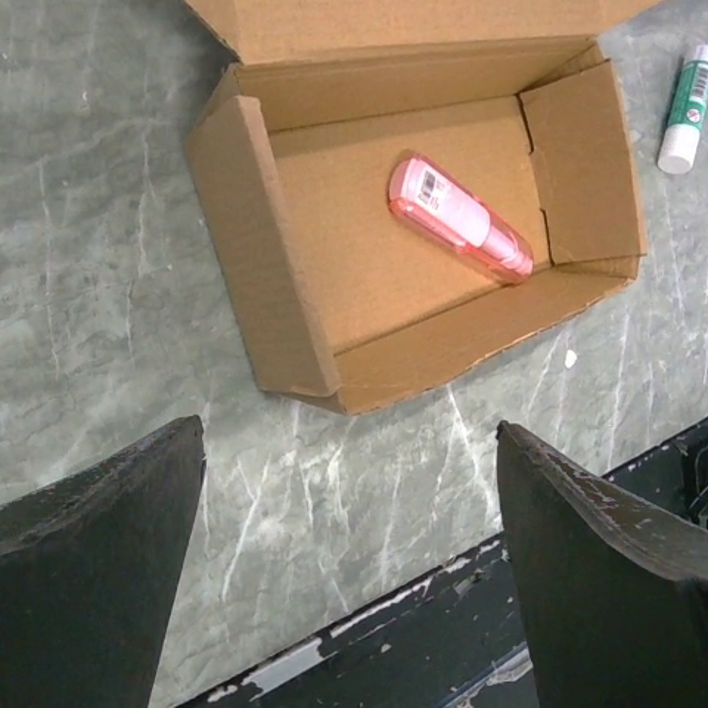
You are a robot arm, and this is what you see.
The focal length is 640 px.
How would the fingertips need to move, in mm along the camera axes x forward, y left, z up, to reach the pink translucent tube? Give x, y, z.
(114, -31, 80)
